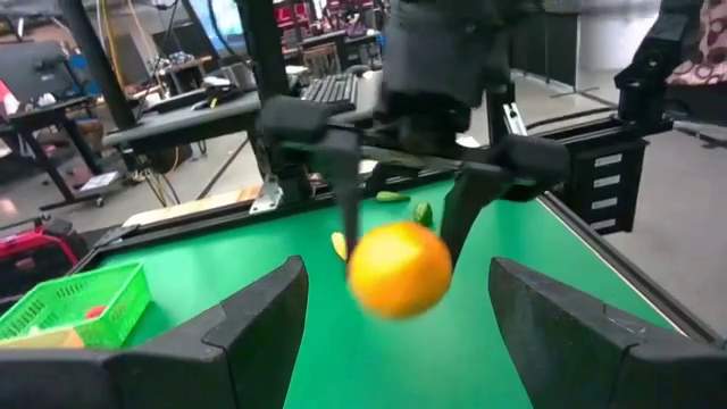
Operator: how far is the orange fruit away from the gripper tips
Tell me briefly.
Robot: About 82 millimetres from the orange fruit.
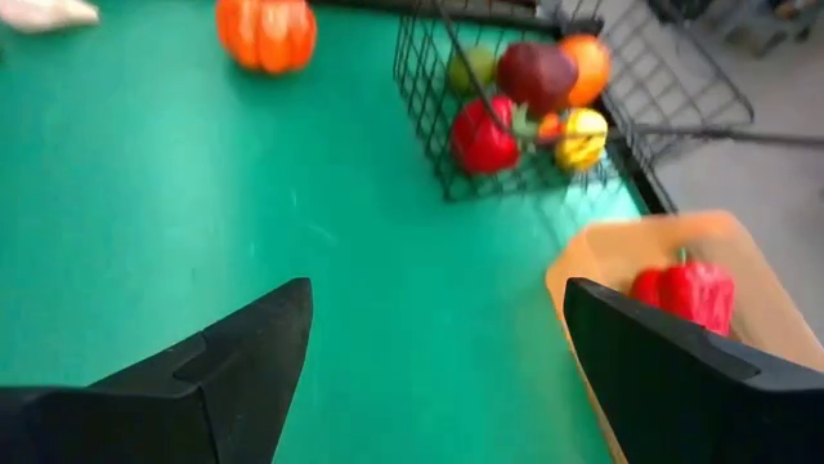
Operator: how far is the fruit seen at (x=536, y=70) away from the gripper tips
Tell me briefly.
Robot: About 340 millimetres from the fruit seen at (x=536, y=70).
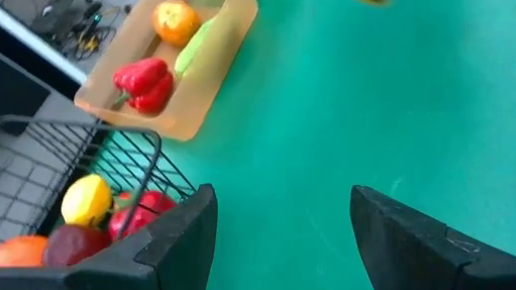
Operator: how far is the orange fruit seen at (x=17, y=253) away from the gripper tips
Tell me briefly.
Robot: About 374 millimetres from the orange fruit seen at (x=17, y=253).
